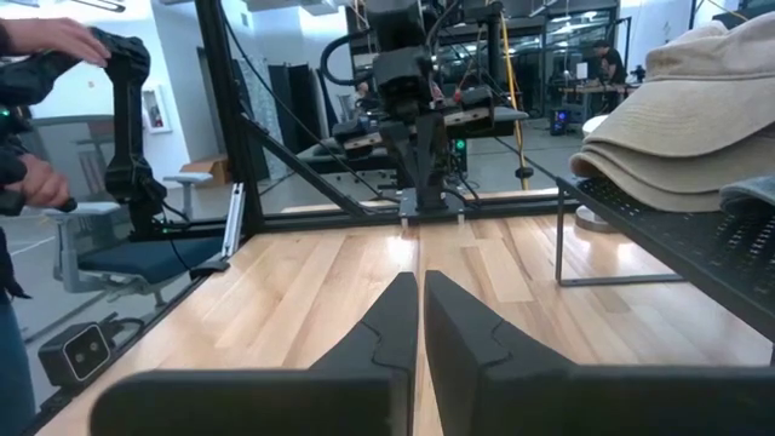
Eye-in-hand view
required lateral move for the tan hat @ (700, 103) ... right
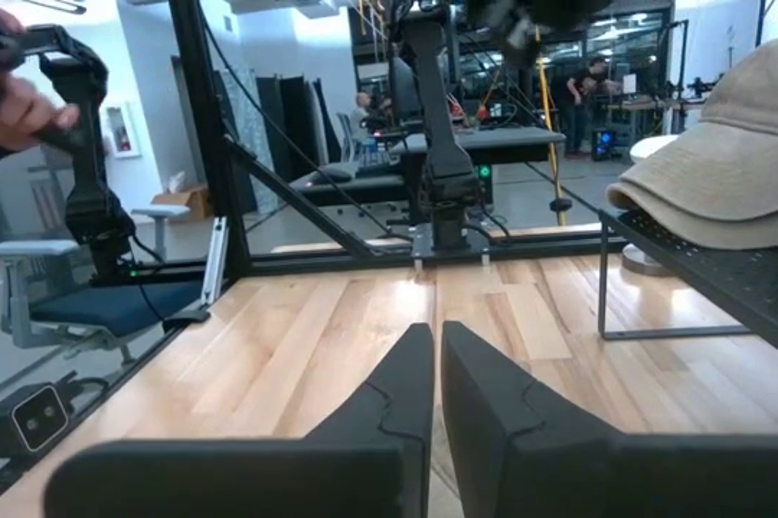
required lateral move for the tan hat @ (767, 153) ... right
